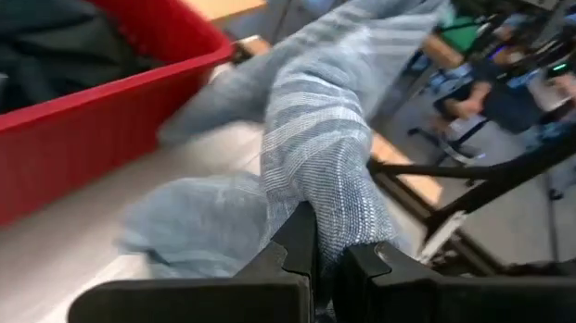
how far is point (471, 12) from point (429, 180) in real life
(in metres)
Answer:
0.638 metres
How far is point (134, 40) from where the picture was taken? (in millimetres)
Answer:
606 millimetres
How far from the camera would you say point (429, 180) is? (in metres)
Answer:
0.896 metres
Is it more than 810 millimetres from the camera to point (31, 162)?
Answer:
No
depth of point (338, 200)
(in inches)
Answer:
3.7 inches
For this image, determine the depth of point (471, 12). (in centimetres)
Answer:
34.1 centimetres
